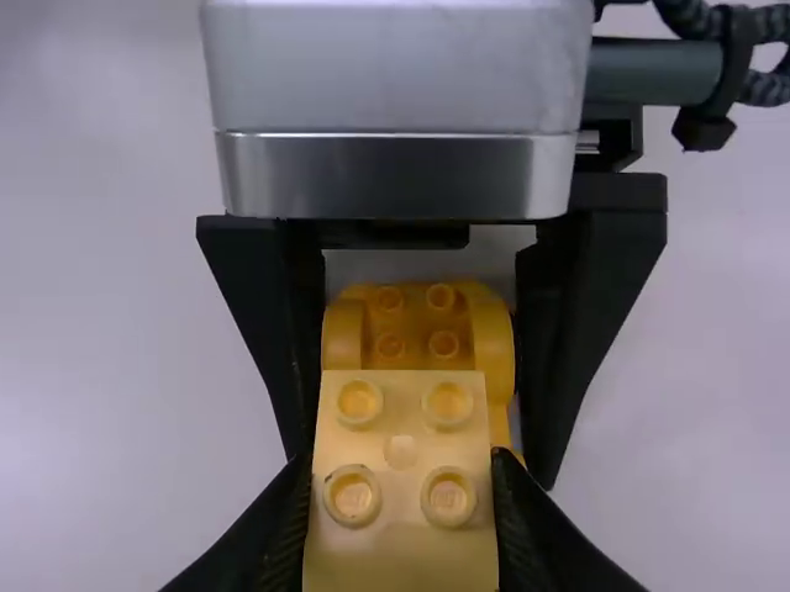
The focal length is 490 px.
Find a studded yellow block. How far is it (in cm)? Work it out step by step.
Pixel: (401, 511)
Edges: (314, 481), (489, 481)
Apparent span = 489 - 314 = 175 px
Actual span ≈ 3.0 cm
Distance from the camera = focal length × actual span / apparent span = 490 × 3.0 / 175 = 8.4 cm
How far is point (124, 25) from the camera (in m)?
0.263
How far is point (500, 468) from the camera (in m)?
0.083
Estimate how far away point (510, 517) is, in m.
0.071
